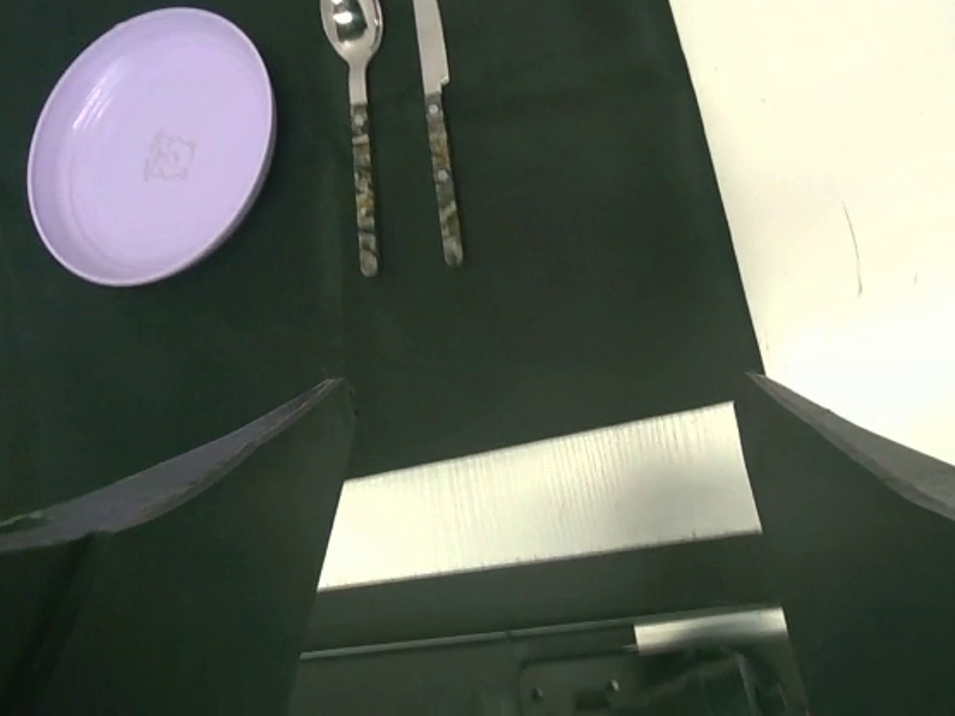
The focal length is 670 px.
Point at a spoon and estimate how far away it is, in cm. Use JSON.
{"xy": [349, 2], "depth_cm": 43.3}
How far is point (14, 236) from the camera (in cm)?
49.2
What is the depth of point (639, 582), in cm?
34.9
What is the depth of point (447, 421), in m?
0.385
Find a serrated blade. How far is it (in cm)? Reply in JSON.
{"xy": [426, 7], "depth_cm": 43.8}
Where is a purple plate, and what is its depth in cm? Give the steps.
Position in the image: (155, 133)
Endpoints: (49, 250), (253, 46)
Size in pixels = sqrt((253 - 49)^2 + (250 - 46)^2) = 288 px
Real size: about 19.8 cm
Distance = focal length * real size / size in pixels = 670 * 19.8 / 288 = 46.1 cm
